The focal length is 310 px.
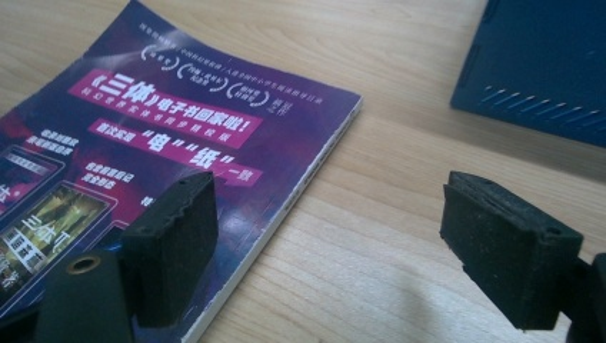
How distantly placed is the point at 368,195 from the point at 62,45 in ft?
0.941

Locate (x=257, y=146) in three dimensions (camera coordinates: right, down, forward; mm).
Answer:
(-22, -13, 160)

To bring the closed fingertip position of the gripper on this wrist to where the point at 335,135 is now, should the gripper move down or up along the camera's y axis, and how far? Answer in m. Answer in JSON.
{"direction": "up", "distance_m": 0.027}

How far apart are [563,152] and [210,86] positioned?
19.4cm

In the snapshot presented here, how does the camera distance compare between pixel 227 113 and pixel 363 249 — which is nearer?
pixel 363 249

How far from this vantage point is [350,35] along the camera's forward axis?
22.5 cm

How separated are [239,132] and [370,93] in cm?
8.2

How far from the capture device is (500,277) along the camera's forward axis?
0.219 ft

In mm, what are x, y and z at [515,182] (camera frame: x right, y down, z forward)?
(100, 5, 144)

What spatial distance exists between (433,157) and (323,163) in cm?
5.6

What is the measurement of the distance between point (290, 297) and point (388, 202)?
0.061m

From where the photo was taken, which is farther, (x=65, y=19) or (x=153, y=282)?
(x=65, y=19)

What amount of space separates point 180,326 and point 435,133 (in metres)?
0.148

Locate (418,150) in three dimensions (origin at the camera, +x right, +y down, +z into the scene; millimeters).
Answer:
(60, -11, 160)

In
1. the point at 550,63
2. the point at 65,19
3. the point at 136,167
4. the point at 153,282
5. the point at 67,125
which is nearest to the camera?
the point at 153,282

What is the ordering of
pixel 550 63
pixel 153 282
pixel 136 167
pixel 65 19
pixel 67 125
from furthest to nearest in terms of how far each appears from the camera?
pixel 65 19 → pixel 67 125 → pixel 136 167 → pixel 550 63 → pixel 153 282

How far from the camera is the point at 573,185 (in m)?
0.140

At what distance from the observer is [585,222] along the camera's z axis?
5.10 inches

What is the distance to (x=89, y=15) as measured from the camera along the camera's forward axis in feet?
0.946

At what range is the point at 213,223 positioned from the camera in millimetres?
84

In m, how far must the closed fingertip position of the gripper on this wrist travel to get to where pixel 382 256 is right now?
0.041

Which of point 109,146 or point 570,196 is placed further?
point 109,146

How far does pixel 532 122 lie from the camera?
0.157 metres

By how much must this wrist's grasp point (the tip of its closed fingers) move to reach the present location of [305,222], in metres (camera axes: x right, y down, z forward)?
(-0.007, 0.015, 0.031)

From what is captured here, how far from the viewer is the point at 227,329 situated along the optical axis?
4.73 inches

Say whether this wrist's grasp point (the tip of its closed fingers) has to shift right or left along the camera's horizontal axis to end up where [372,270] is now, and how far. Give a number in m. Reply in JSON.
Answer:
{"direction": "right", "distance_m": 0.020}

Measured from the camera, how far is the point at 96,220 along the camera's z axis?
0.473 ft
